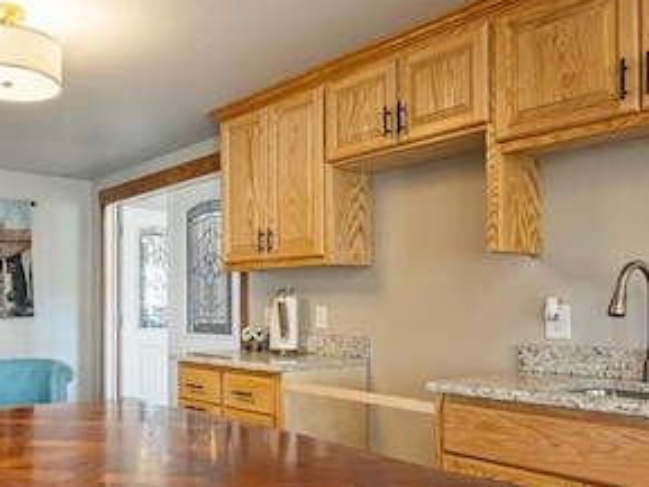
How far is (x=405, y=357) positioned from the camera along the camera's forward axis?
3.16 meters

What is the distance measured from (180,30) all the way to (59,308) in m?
3.42

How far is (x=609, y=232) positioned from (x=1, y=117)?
3.20 m

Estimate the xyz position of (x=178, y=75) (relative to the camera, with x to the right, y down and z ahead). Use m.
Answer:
(-0.72, -0.80, 3.19)

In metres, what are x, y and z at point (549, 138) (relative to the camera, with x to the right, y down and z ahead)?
(0.72, -0.34, 2.44)

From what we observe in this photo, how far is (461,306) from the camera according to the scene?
2.97 m

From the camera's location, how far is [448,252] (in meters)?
3.04

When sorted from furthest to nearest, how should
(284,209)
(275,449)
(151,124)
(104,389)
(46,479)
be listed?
(104,389), (151,124), (284,209), (275,449), (46,479)

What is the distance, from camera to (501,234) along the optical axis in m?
2.56

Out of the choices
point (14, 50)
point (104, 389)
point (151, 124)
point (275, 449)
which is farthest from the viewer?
point (104, 389)

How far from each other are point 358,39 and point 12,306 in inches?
142

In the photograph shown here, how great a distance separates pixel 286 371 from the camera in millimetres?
2996

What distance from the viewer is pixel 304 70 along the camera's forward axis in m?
3.24

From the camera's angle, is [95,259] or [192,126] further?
[95,259]

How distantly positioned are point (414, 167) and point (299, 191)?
1.76 feet

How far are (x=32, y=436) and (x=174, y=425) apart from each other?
1.34 ft

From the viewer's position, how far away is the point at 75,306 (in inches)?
214

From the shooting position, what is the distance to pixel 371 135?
298 cm

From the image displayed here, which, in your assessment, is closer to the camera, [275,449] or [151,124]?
[275,449]

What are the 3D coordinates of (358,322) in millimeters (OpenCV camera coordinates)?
(150, 406, 3397)

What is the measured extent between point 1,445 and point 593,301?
206 cm

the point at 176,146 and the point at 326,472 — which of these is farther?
the point at 176,146

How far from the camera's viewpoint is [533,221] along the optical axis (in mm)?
2690
